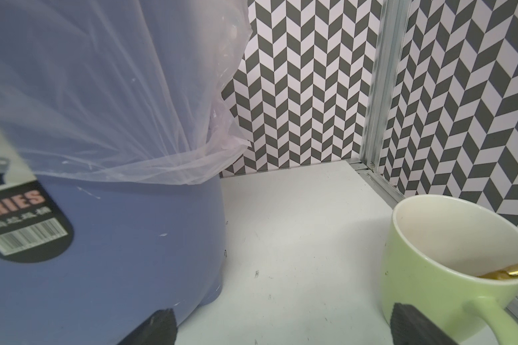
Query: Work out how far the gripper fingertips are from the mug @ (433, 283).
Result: ~11.8 centimetres
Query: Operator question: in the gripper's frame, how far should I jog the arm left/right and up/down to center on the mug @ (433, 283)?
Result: 10.5 centimetres right and 3.1 centimetres down
